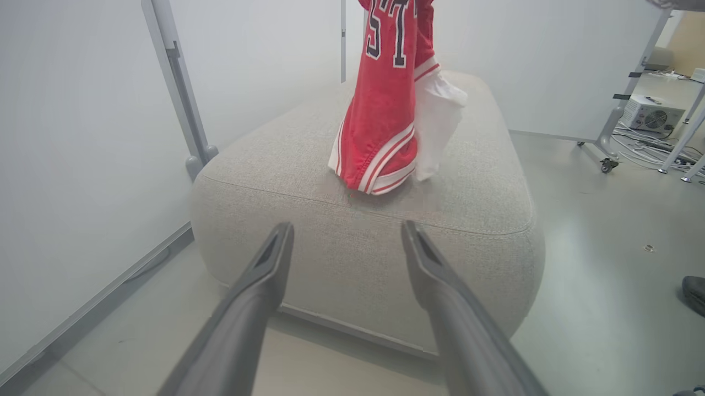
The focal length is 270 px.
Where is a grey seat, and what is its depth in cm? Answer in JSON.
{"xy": [386, 248], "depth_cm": 34.8}
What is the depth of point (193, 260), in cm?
73.3
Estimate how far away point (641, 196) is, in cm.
101.7
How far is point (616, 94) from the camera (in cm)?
114.0
